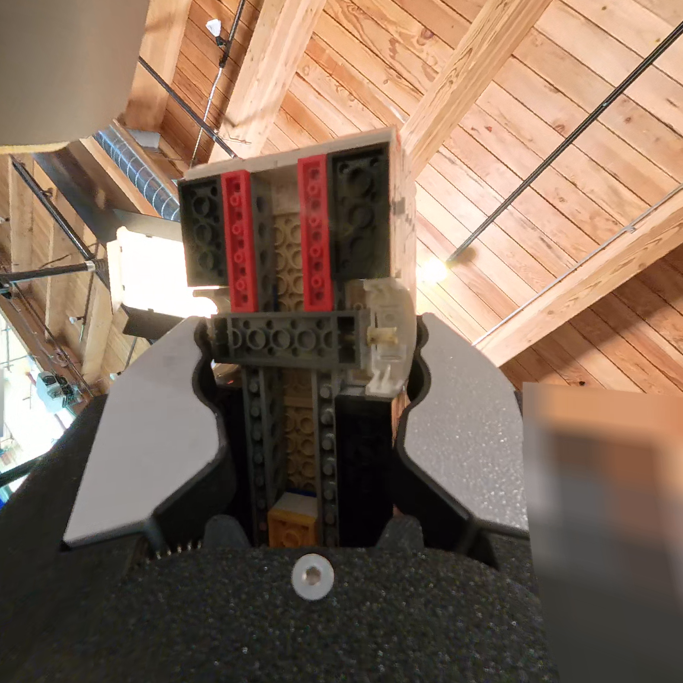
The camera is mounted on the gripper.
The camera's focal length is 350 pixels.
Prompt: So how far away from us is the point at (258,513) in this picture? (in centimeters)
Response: 11.4 centimeters

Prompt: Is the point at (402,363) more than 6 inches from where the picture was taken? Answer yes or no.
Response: No

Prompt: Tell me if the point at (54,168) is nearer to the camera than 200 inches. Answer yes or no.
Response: Yes

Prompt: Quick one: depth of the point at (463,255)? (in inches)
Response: 94.9 inches

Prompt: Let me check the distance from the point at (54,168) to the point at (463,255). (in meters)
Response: 3.687 meters

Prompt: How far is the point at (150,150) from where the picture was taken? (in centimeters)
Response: 348.1 centimeters

